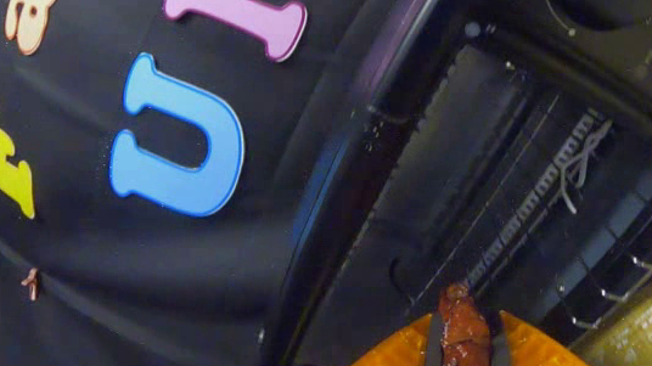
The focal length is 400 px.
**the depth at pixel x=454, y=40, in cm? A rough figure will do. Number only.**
10

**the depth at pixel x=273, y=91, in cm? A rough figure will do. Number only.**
70

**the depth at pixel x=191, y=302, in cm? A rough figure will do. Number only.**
90

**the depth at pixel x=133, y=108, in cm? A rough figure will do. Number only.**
75

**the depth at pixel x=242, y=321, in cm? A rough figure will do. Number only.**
91

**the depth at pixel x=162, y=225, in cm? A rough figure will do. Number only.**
85

